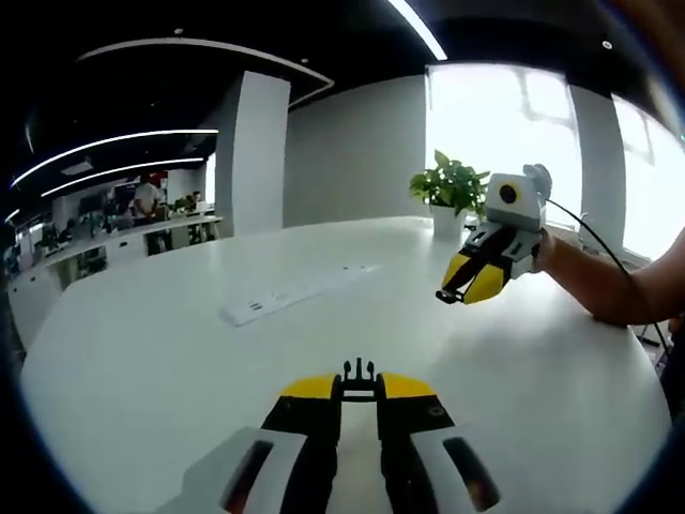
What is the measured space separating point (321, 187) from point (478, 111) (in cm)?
226.9

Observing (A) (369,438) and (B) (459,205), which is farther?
(B) (459,205)

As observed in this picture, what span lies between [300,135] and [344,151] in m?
0.948

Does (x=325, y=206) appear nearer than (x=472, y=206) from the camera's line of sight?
No

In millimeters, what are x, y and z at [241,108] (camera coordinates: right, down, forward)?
(-1196, -1726, 1758)

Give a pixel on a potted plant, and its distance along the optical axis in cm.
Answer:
[450,187], 77.4 cm

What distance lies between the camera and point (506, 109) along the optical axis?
1469 mm

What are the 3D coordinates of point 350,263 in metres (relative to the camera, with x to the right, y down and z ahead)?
(-0.005, -0.012, 0.468)

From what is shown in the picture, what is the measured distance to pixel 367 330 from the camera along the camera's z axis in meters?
0.243

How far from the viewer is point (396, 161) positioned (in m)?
2.322

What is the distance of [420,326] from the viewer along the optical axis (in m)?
0.251

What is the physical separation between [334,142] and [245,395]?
3.134 meters

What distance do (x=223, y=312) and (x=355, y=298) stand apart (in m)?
0.185

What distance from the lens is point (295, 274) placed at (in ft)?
1.312

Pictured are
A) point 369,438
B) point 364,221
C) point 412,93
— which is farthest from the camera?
point 412,93

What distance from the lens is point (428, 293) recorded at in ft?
1.105

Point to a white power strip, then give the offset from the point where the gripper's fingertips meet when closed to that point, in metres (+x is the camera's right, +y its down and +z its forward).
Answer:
[288,293], offset (-0.092, -0.015, 0.200)

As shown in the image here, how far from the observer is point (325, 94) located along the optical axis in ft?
8.249

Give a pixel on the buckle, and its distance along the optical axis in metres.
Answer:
(360,372), 0.130 metres

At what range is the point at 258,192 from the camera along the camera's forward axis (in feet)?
7.523

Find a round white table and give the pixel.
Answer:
[160,353]
